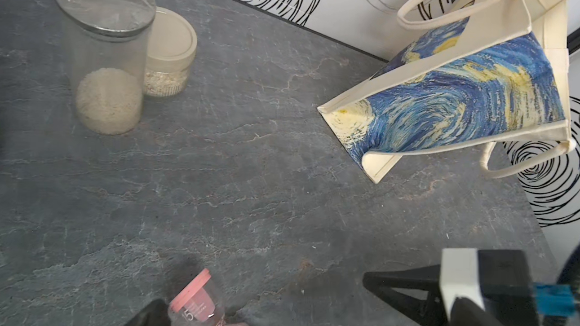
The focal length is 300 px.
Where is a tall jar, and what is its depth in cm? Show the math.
Pixel: (106, 2)
Edge pixels: (65, 55), (148, 40)
Size in pixels = √((148 - 65)² + (55 - 40)²) = 84 px
True size ≈ 6.9 cm
Distance from the camera = focal length × true size / size in pixels = 300 × 6.9 / 84 = 24.6 cm
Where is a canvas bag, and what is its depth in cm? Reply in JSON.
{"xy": [475, 85], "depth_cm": 38.7}
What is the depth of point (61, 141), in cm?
31.5
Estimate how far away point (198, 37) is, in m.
0.473
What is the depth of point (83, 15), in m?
0.224
